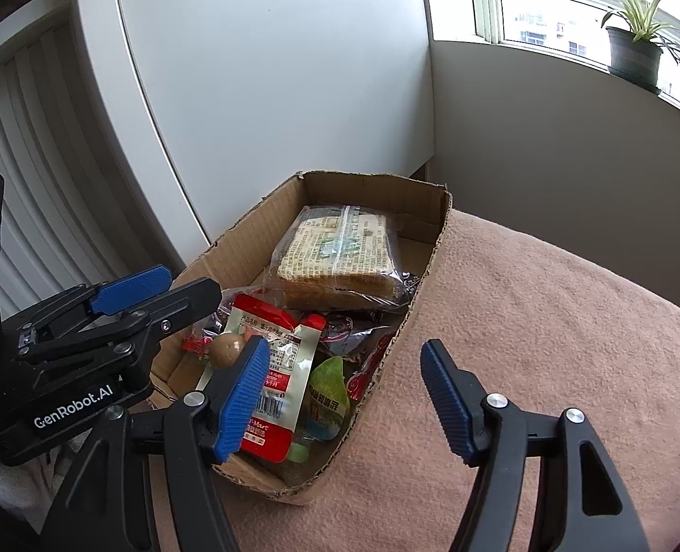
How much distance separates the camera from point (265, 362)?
4.34 inches

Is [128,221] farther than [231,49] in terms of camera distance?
Yes

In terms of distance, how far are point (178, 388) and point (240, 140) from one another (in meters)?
0.260

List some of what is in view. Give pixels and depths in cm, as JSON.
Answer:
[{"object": "pink fuzzy cloth", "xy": [552, 346], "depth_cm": 17.7}]

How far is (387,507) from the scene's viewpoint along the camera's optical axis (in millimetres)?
128

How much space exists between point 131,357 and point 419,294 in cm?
14.3

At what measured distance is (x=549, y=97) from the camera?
1.328 feet

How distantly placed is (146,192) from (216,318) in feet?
0.462

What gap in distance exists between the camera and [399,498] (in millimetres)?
131

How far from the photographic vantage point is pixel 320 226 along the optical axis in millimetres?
237

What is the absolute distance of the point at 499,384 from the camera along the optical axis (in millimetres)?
170

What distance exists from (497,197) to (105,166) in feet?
2.676

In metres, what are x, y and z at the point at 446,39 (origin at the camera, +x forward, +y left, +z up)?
(0.467, -0.243, 0.538)

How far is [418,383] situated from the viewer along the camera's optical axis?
0.184 m

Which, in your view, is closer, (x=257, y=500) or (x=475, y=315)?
(x=257, y=500)

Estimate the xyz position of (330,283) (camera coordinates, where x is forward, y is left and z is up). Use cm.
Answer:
(18.7, 0.6, -0.5)

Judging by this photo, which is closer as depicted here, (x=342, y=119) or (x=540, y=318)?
(x=540, y=318)

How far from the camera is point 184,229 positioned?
0.268m
